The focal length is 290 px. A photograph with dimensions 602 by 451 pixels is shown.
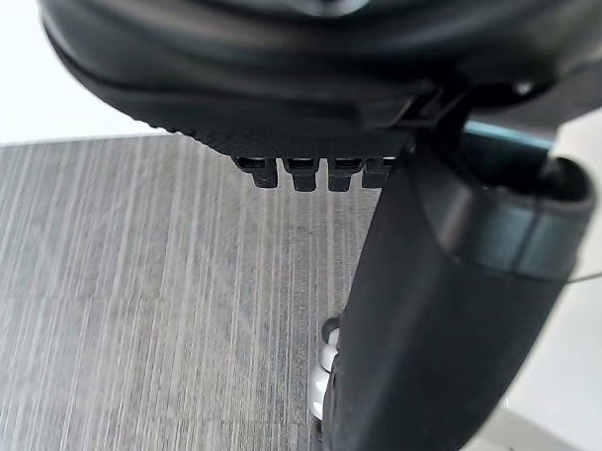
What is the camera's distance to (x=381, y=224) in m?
0.067

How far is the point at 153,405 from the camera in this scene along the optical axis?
21.72 inches

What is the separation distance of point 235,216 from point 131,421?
0.434 meters

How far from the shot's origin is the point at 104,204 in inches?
27.71

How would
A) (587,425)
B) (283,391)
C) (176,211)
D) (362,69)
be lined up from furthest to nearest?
(176,211) → (283,391) → (587,425) → (362,69)

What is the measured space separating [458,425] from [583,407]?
361mm

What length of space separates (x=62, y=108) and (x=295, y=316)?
72.0 cm

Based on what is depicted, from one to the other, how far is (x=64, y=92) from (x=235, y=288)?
56.0cm

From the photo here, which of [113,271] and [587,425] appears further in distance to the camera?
[113,271]

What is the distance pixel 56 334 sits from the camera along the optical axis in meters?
0.613

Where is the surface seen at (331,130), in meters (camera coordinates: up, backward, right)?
(0.019, -0.060, 0.006)

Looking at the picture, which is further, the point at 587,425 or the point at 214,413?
the point at 214,413

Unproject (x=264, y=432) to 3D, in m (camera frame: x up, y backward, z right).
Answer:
(-0.371, -0.517, -0.065)

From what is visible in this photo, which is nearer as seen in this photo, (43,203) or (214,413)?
(214,413)

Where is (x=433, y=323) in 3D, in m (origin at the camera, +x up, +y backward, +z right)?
(-0.018, -0.052, 0.024)

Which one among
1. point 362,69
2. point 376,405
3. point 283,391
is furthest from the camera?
point 283,391

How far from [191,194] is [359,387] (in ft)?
2.240

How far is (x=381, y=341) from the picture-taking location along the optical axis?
62mm

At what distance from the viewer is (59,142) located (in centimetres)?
77.5

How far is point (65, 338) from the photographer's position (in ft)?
1.997

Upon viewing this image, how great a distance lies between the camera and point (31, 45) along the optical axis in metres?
0.545

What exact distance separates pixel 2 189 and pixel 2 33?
0.392m

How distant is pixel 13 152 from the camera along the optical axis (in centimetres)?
77.8
